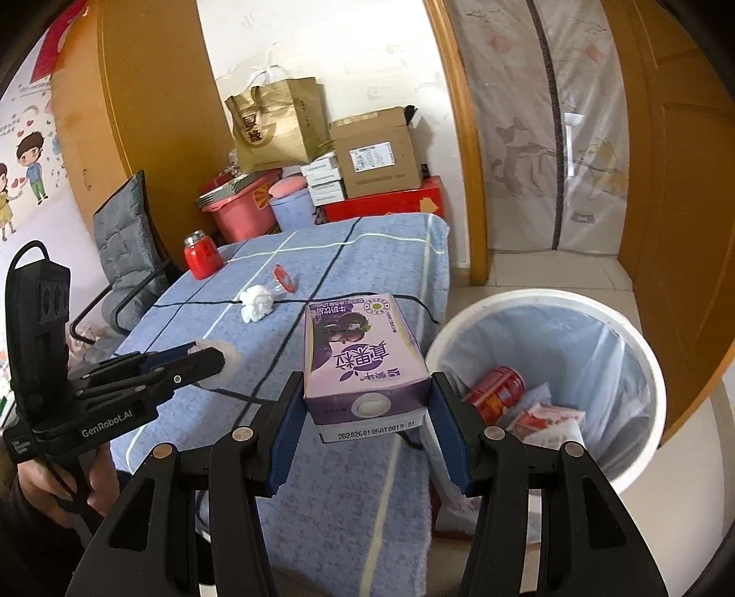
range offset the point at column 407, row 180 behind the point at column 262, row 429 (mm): 724
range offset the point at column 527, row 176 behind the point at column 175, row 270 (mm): 303
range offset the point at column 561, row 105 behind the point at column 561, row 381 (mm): 445
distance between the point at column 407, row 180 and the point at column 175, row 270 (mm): 753
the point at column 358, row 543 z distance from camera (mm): 144
